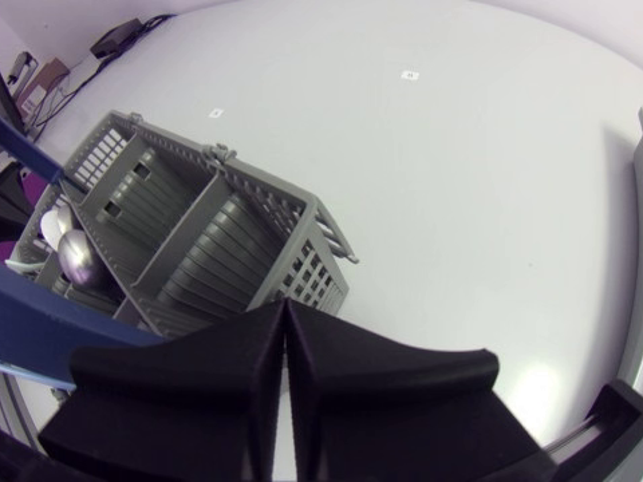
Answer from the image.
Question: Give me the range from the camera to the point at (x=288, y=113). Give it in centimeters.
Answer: 30.3

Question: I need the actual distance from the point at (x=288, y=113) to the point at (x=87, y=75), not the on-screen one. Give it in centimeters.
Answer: 92.5

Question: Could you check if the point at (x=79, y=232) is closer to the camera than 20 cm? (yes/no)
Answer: Yes.

